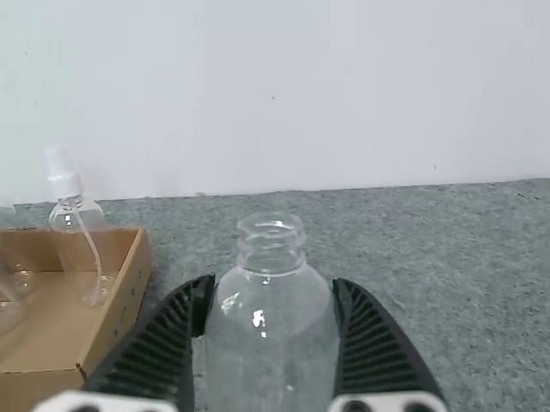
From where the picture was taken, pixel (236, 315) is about 115mm away.
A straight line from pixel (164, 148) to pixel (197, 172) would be 49mm long.
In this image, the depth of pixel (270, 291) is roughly 115mm.
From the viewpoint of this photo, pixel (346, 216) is 468mm away.
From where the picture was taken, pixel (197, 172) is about 496mm away.
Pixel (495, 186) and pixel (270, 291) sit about 519mm from each other.
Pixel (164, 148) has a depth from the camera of 475mm.
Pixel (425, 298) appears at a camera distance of 355mm.
